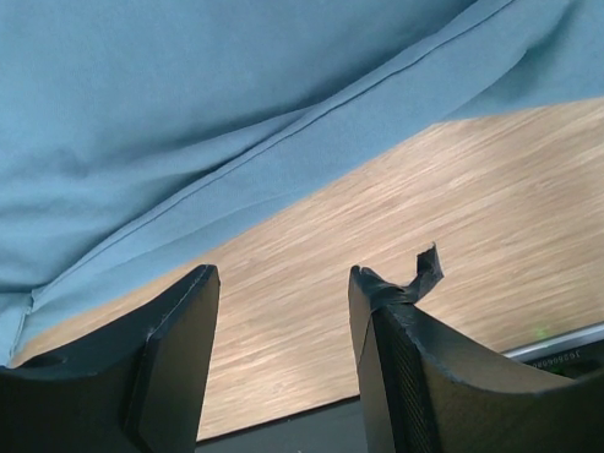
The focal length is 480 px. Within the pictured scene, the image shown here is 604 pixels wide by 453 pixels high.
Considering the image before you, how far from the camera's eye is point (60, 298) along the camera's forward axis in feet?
1.063

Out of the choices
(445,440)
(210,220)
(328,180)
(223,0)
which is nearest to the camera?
(445,440)

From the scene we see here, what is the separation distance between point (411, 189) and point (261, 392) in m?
0.204

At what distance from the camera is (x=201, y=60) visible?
0.760 feet

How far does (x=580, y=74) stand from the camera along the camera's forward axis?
7.65 inches

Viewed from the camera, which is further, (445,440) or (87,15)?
(87,15)

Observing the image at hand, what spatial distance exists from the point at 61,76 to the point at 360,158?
164mm

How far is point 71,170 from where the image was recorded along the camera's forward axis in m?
0.277

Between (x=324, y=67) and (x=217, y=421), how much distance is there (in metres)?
0.303

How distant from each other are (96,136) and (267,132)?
0.101m

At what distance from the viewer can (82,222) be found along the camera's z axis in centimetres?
29.5

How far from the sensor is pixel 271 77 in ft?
0.755

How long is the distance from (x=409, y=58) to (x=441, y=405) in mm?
163

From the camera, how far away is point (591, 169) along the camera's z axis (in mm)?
229

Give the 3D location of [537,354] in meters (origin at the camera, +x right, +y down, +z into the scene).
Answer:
(0.144, 0.078, 0.297)

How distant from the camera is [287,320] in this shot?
318mm

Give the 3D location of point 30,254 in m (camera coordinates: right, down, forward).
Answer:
(-0.184, 0.019, 0.318)

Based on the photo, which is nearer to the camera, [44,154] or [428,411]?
[428,411]

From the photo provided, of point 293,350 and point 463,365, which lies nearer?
point 463,365

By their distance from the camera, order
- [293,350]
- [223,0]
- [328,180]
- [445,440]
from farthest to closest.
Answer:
1. [293,350]
2. [328,180]
3. [223,0]
4. [445,440]

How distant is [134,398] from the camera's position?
0.071 metres

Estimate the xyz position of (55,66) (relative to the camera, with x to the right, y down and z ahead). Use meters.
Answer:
(-0.130, -0.084, 0.246)

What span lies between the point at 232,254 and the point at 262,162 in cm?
7.8
